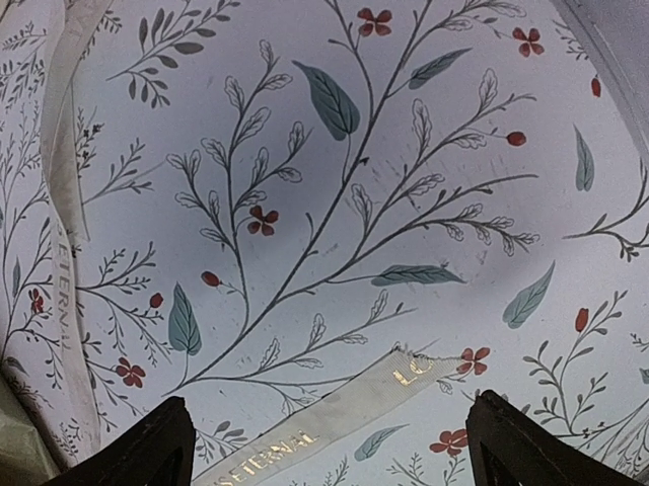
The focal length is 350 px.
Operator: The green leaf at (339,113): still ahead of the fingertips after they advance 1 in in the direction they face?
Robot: yes
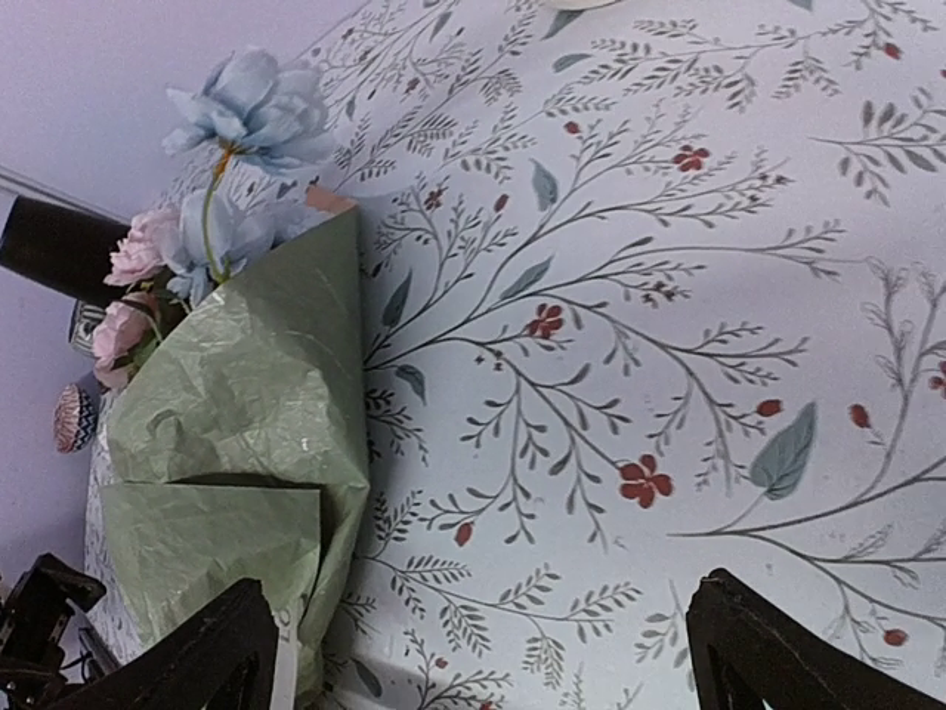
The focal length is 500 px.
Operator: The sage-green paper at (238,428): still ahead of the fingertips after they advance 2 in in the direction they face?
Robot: yes
